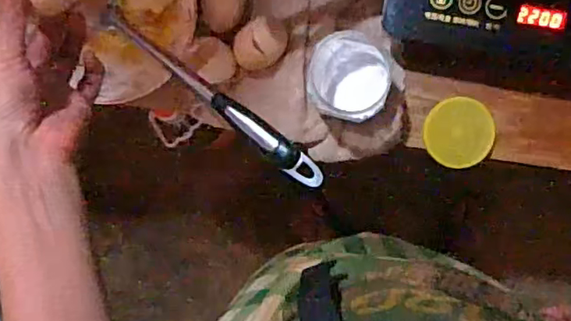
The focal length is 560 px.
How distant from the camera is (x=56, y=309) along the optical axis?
0.36 metres

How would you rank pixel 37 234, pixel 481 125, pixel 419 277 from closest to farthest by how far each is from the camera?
pixel 37 234 < pixel 419 277 < pixel 481 125

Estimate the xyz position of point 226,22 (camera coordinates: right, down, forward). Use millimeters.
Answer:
(-54, -130, 558)

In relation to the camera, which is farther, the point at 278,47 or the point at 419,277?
the point at 278,47

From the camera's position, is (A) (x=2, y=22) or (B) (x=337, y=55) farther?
(B) (x=337, y=55)

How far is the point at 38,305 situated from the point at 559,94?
48.6cm

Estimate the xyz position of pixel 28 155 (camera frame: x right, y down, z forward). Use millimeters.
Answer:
(-156, -2, 362)

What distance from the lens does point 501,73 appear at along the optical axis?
0.54 metres

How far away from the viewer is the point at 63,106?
0.40m

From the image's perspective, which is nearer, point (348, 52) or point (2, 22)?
point (2, 22)

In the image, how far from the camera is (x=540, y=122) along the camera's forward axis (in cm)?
55.2

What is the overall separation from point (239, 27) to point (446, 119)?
8.70 inches

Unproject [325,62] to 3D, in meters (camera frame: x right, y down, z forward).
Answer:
(0.039, -0.090, 0.529)

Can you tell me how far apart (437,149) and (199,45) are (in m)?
0.25

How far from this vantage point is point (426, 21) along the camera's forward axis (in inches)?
20.48

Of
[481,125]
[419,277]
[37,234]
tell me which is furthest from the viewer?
[481,125]

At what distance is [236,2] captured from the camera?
1.833 ft

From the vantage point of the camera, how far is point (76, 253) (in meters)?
0.37

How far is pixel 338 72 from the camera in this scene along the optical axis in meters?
0.53

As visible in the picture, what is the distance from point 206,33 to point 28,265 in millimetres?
283

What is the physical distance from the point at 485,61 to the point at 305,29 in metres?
0.18

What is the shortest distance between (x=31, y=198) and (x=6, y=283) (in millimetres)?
56

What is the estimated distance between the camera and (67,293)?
14.43 inches
